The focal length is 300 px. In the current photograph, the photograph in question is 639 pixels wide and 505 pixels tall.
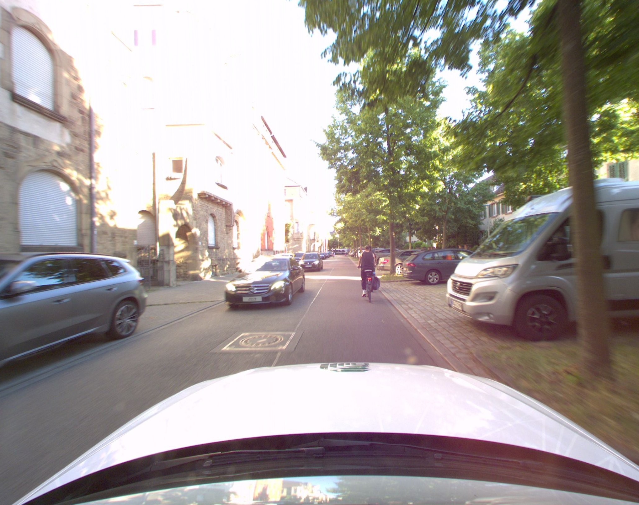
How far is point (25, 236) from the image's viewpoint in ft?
28.1

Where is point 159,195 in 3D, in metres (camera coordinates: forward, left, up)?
(17.61, 8.86, 3.17)

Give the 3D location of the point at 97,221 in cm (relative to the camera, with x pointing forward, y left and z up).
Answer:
(1066, 731, 104)

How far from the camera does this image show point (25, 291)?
4265 mm

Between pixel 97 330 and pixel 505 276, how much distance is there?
6788mm

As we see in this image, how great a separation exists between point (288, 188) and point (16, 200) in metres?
52.9

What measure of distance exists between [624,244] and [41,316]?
853cm

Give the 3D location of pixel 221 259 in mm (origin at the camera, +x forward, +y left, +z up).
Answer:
(20615, 6349, -465)

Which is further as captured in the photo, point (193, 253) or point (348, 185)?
point (193, 253)

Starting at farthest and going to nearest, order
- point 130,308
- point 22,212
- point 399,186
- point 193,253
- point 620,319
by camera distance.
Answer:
1. point 193,253
2. point 399,186
3. point 22,212
4. point 130,308
5. point 620,319

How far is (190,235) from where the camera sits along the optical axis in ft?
56.6

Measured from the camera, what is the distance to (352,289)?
1239 centimetres

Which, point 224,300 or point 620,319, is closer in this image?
point 620,319

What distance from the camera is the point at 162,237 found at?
1472 centimetres

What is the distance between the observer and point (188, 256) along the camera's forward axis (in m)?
17.5

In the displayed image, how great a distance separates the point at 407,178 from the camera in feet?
46.6

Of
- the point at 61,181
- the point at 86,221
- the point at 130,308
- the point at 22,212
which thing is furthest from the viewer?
the point at 86,221

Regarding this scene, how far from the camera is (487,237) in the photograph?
630cm

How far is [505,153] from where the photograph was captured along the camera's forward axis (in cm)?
412

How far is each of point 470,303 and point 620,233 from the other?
2.46 m

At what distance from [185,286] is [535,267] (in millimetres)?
14407

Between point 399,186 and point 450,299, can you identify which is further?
point 399,186

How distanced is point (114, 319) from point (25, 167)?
5700mm
